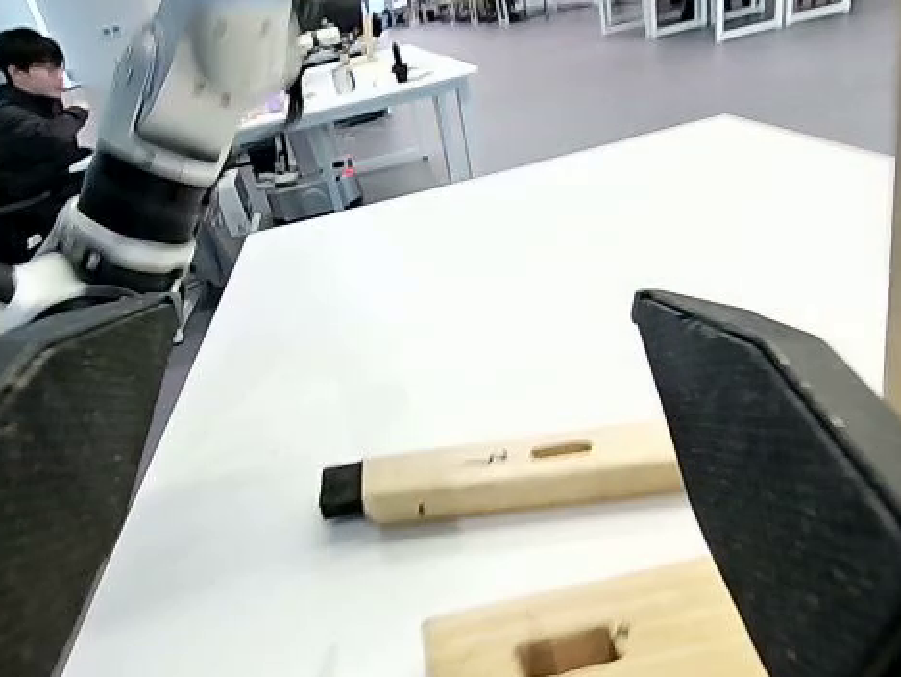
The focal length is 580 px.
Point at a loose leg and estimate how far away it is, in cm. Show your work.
Position in the image: (510, 472)
Edge pixels: (493, 443), (502, 511)
Apparent span = √((502 - 493)² + (511 - 443)²) = 69 px
True span ≈ 3.4 cm
Depth = focal length · true span / apparent span = 580 · 3.4 / 69 = 28.6 cm
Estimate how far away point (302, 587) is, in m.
0.288
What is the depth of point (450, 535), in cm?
29.5
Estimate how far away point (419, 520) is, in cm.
30.6
